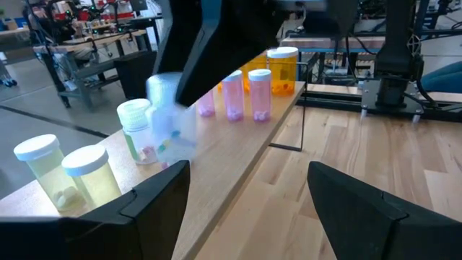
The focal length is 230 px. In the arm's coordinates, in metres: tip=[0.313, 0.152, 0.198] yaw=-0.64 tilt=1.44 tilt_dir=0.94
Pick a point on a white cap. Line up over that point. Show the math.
White cap: at (36, 147)
Spot straight below the gripper: below the image
Gap right in the image ≈ -0.155 m
Gap up in the image ≈ 0.056 m
Image right, in the arm's axes = (cos(yaw), sin(yaw)) = (cos(-0.64), sin(-0.64)) = (0.802, -0.597)
Image up, in the arm's axes = (-sin(yaw), cos(yaw)) = (0.597, 0.802)
Move = gap right * image right + gap up * image up = -0.155 * (0.802, -0.597) + 0.056 * (0.597, 0.802) = (-0.091, 0.137) m
Target = tip + move = (0.313, 0.152) + (-0.091, 0.137) = (0.222, 0.289) m
Distance to move = sqrt((-0.091)^2 + 0.137^2) = 0.164 m
Lined up before the move (within 0.02 m)? 0.164 >= 0.02, so no
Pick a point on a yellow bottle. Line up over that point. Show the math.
Yellow bottle: at (283, 55)
Spot straight below the gripper: below the image
Gap right in the image ≈ 0.064 m
Gap up in the image ≈ 0.264 m
Image right, in the arm's axes = (cos(yaw), sin(yaw)) = (cos(-0.64), sin(-0.64)) = (0.802, -0.597)
Image up, in the arm's axes = (-sin(yaw), cos(yaw)) = (0.597, 0.802)
Move = gap right * image right + gap up * image up = 0.064 * (0.802, -0.597) + 0.264 * (0.597, 0.802) = (0.209, 0.174) m
Target = tip + move = (0.313, 0.152) + (0.209, 0.174) = (0.522, 0.326) m
Distance to move = sqrt(0.209^2 + 0.174^2) = 0.272 m
Lined up before the move (within 0.02 m)? 0.272 >= 0.02, so no
